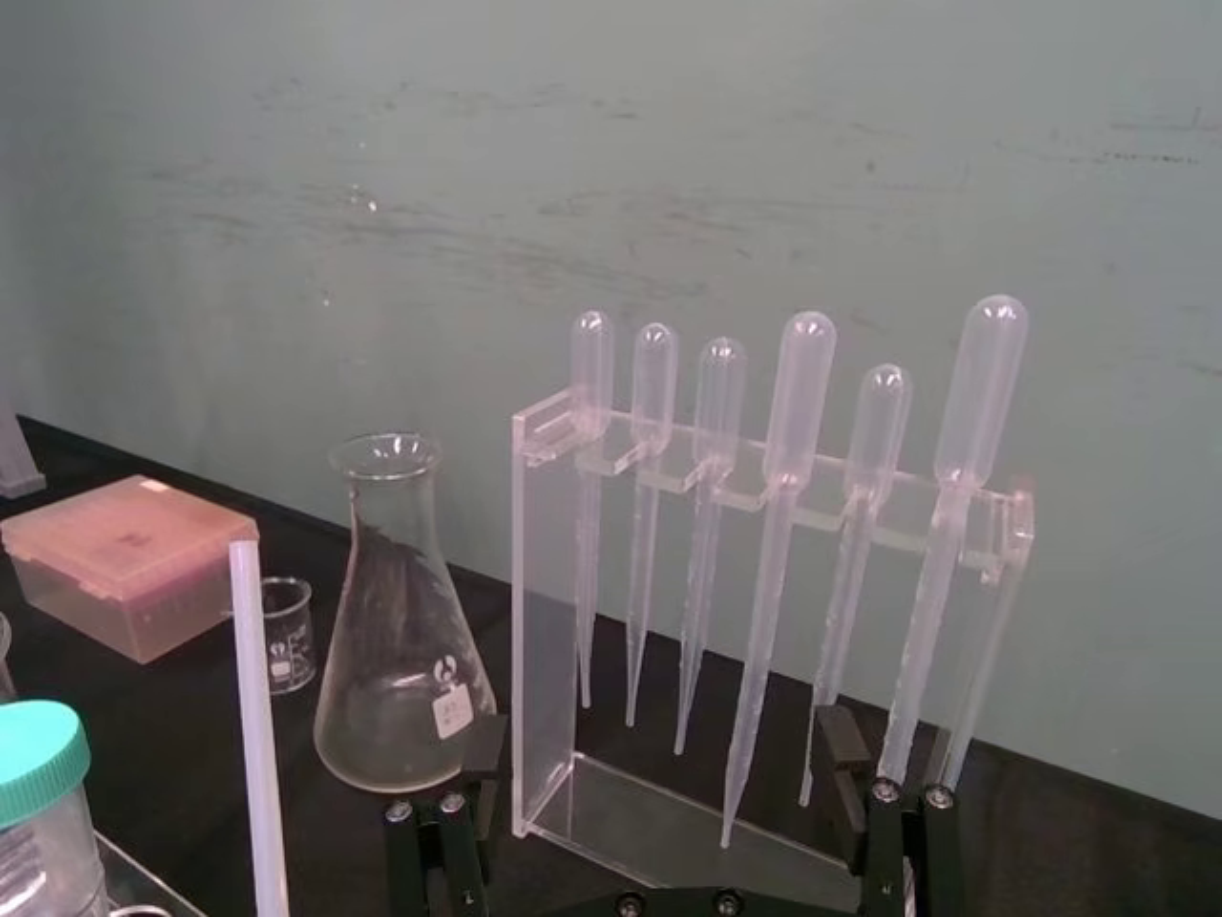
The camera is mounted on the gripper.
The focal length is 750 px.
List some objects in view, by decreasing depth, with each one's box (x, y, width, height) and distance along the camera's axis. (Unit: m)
clear acrylic rack: [0, 388, 46, 111]; 0.575 m
pink plastic box: [0, 476, 258, 187]; 0.401 m
small glass beaker: [262, 577, 55, 118]; 0.401 m
glass erlenmeyer flask: [315, 434, 180, 359]; 0.323 m
clear acrylic rack: [512, 388, 521, 521]; 0.318 m
white plastic stick: [575, 470, 26, 239]; 0.265 m
plastic transfer pipette: [571, 311, 42, 398]; 0.238 m
plastic transfer pipette: [626, 323, 52, 403]; 0.229 m
plastic transfer pipette: [674, 338, 73, 417]; 0.215 m
white plastic stick: [878, 485, 94, 300]; 0.214 m
plastic transfer pipette: [722, 311, 114, 537]; 0.199 m
plastic transfer pipette: [800, 365, 111, 441]; 0.198 m
white plastic stick: [229, 541, 59, 376]; 0.191 m
clear jar teal lid: [0, 701, 90, 128]; 0.191 m
plastic transfer pipette: [878, 296, 149, 489]; 0.187 m

